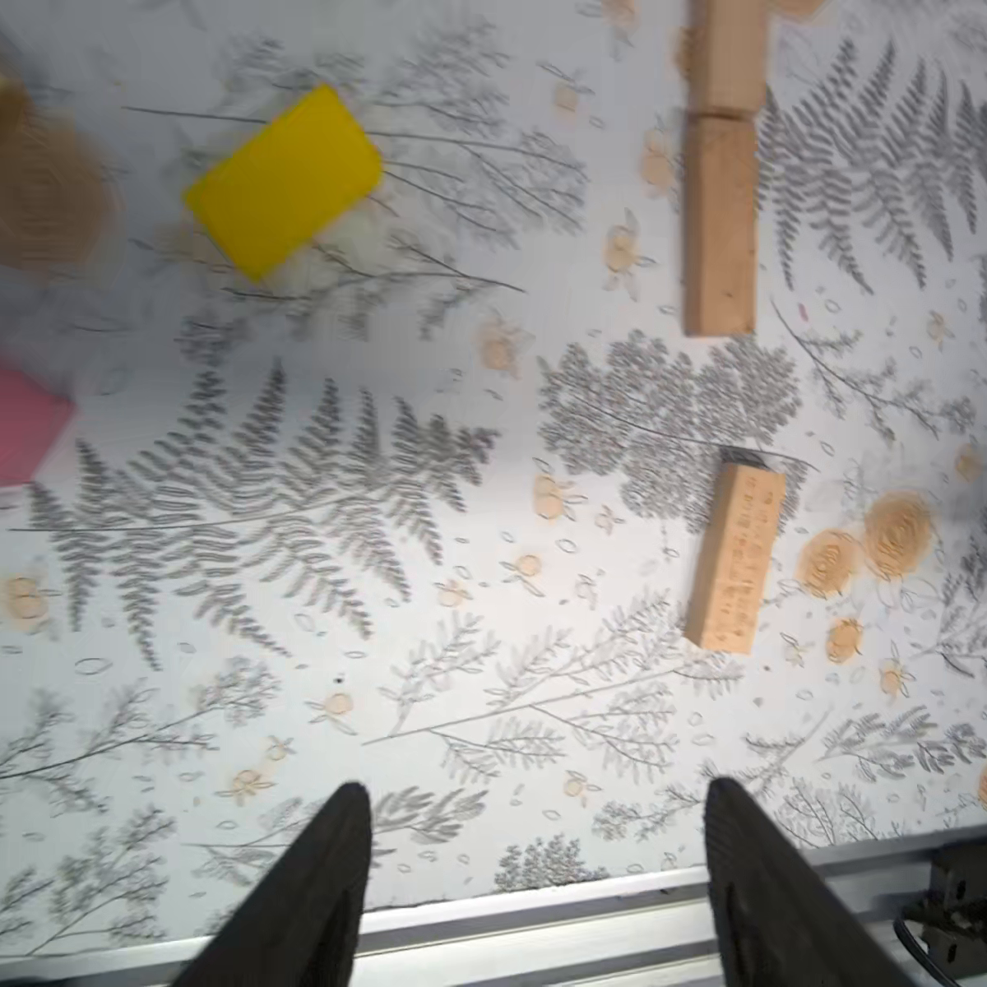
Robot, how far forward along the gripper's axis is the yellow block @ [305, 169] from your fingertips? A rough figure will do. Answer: Roughly 14cm ahead of the tips.
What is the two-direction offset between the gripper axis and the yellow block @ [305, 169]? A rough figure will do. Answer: In the end effector's frame, pointing the fingers straight at the yellow block @ [305, 169] calls for a shift of 7cm left and 9cm up.
